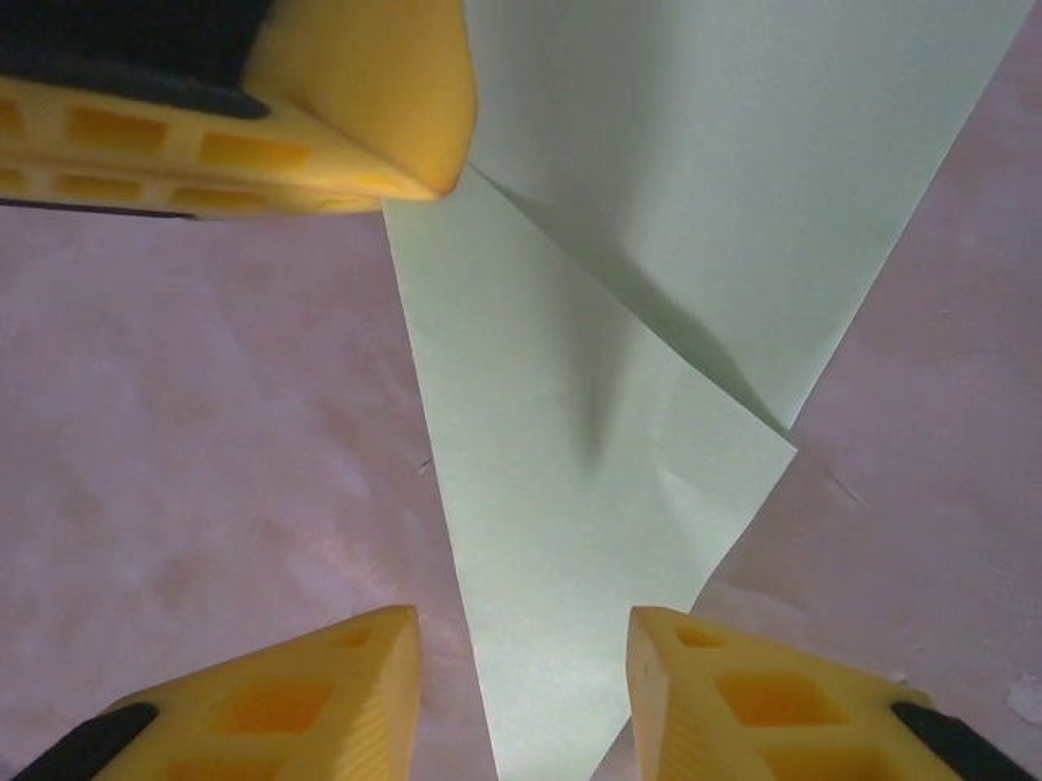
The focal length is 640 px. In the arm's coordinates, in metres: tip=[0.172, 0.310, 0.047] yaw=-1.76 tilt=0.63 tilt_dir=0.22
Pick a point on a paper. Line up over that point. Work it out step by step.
Paper: at (603, 475)
Where the gripper would land: (577, 591)
Gap right in the image ≈ 0.006 m
Gap up in the image ≈ 0.023 m
Image right, in the arm's axes = (cos(yaw), sin(yaw)) = (cos(-1.76), sin(-1.76)) = (-0.188, -0.982)
Image up, in the arm's axes = (-sin(yaw), cos(yaw)) = (0.982, -0.188)
Move = gap right × image right + gap up × image up = 0.006 × (-0.188, -0.982) + 0.023 × (0.982, -0.188) = (0.021, -0.010) m
Target = tip + move = (0.172, 0.310) + (0.021, -0.010) = (0.193, 0.300) m
Length of the move = √(0.021² + (-0.010)²) = 0.023 m
Lined up before the move (within 0.02 m)? 0.023 ≥ 0.02, so no
